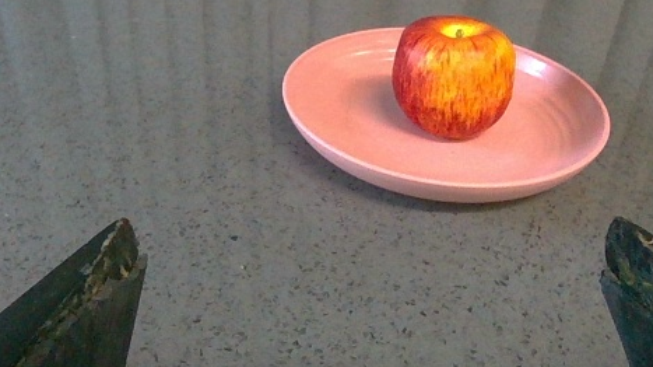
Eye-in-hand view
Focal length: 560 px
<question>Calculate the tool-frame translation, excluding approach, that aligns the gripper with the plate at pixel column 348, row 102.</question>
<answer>right by 16mm; down by 114mm</answer>
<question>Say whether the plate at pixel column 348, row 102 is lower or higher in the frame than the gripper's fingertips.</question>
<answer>higher</answer>
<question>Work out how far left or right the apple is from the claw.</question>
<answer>right by 68mm</answer>
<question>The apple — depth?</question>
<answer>303mm</answer>
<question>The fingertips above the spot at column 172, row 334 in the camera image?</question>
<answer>yes</answer>
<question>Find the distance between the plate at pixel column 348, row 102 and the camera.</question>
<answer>374mm</answer>
